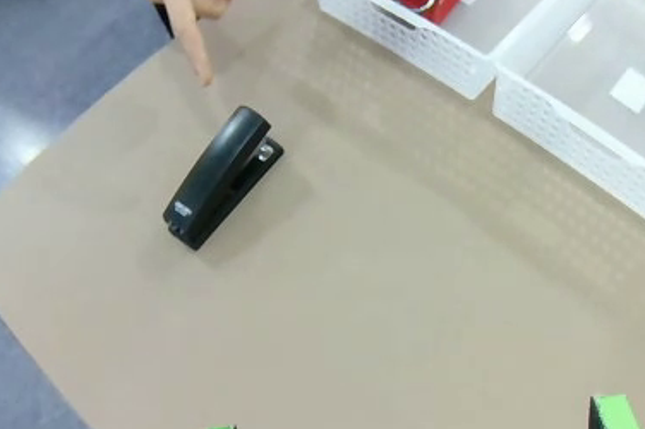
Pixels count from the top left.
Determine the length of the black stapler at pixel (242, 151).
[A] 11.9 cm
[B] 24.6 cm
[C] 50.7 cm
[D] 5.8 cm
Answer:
A
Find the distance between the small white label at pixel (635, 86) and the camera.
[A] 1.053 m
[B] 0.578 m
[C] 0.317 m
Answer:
B
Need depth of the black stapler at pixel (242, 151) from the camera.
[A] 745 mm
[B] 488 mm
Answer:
B
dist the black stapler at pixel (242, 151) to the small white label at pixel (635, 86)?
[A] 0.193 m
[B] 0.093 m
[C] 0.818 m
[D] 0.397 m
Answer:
D
